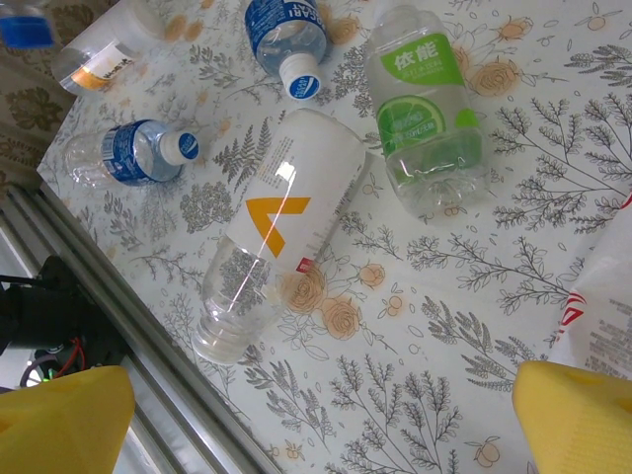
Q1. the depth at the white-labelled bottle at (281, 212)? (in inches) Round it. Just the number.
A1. 10

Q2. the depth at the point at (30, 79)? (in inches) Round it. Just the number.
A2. 22

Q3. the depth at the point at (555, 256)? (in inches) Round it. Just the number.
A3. 9

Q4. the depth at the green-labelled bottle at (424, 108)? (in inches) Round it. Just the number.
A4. 9

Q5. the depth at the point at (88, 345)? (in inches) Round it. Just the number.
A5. 16

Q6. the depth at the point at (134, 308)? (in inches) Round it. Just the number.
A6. 15

